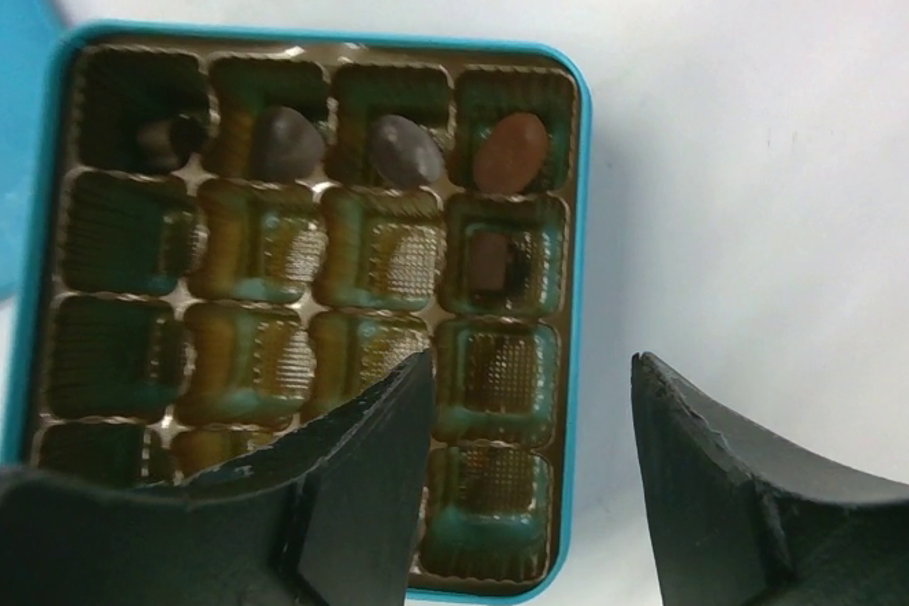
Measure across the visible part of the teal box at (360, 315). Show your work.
True span ≈ 18.4 cm
Edges: (19, 297), (579, 327)
Span in the image = √((579 − 19)² + (327 − 297)²) = 561 px
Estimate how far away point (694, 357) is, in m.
0.246
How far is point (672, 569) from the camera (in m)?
0.111
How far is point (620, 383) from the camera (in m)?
0.245
